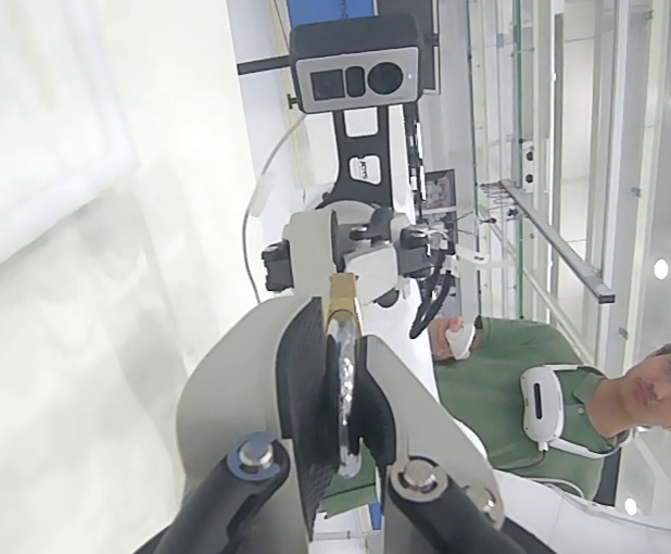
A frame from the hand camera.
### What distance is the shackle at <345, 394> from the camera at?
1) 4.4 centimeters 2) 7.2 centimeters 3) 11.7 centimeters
3) 11.7 centimeters

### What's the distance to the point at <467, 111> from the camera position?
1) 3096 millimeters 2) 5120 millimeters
2) 5120 millimeters

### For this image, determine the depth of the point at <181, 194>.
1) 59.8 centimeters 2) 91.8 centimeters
1) 59.8 centimeters

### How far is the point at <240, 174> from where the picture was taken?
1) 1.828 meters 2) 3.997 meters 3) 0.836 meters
3) 0.836 meters

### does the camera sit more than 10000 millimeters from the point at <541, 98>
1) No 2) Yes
1) No

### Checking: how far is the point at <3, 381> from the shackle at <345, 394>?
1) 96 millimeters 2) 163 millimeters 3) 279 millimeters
3) 279 millimeters

